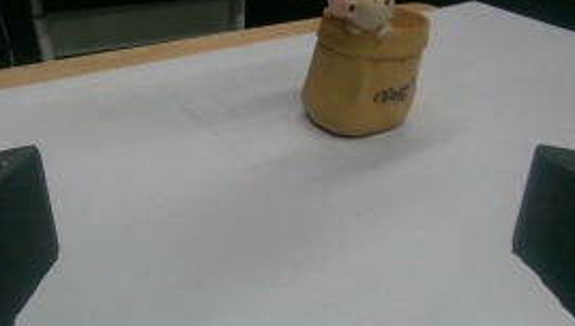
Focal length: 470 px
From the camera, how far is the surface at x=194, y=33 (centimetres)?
Approx. 186.6 cm

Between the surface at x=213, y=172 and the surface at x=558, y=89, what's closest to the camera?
The surface at x=213, y=172

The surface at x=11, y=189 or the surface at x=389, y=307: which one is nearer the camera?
The surface at x=11, y=189

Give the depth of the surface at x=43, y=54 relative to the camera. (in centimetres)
Approx. 153.4 cm

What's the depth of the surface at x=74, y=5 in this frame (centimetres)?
Approx. 156.9 cm

